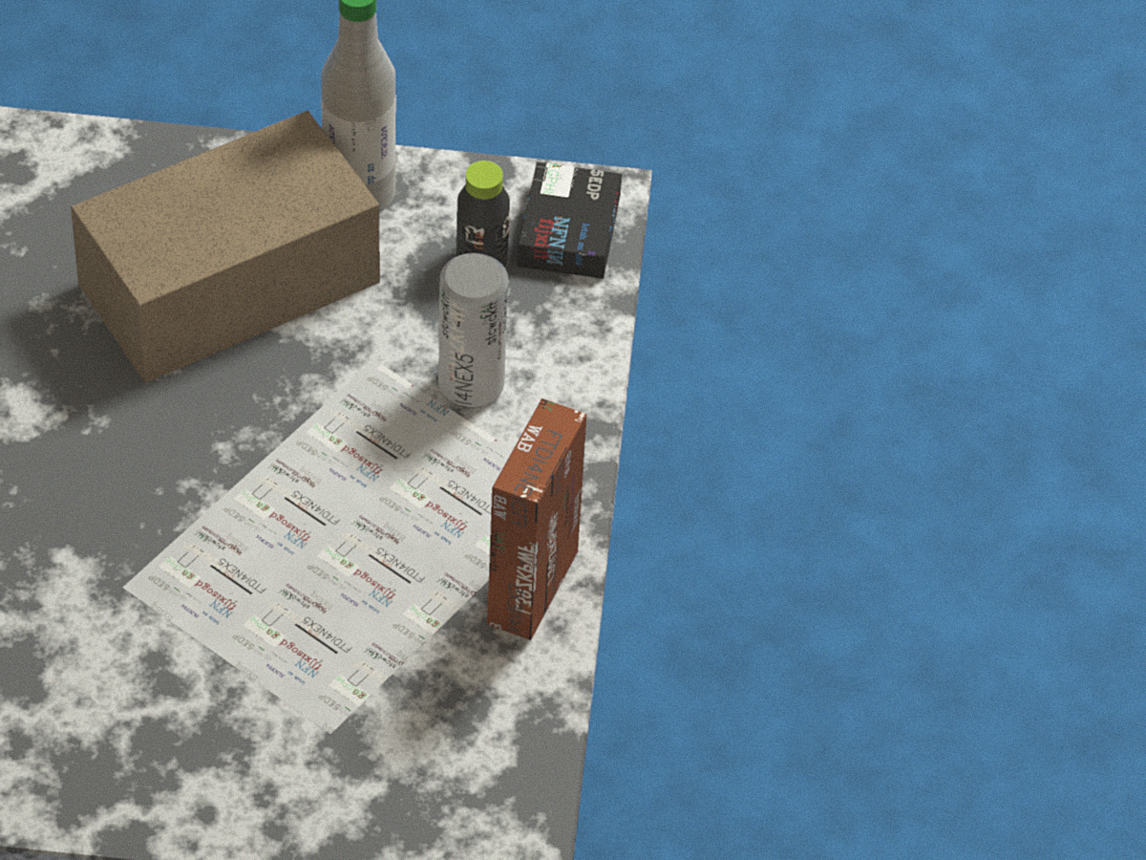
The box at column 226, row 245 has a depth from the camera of 3.04m.
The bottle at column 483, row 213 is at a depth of 3.10m.
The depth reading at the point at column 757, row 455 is 4.16m.
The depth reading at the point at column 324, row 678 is 2.90m.
